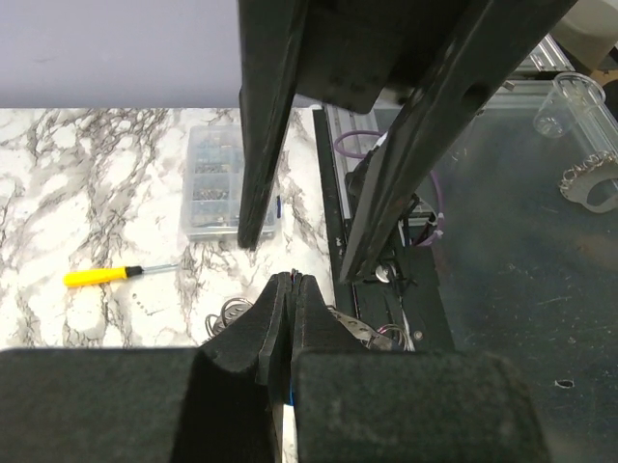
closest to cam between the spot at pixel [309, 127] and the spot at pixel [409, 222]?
The spot at pixel [409, 222] is closer.
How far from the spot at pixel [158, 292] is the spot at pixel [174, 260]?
It comes to 0.050 meters.
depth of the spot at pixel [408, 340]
It's 0.506 meters away.
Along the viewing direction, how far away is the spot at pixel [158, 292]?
It's about 0.514 meters away.
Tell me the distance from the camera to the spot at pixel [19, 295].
The spot at pixel [19, 295] sits about 0.497 meters away.
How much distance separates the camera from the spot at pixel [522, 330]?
Roughly 0.526 meters.
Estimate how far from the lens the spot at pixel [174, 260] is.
0.539 meters, roughly.
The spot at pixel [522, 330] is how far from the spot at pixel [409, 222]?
About 0.222 meters, straight-line.
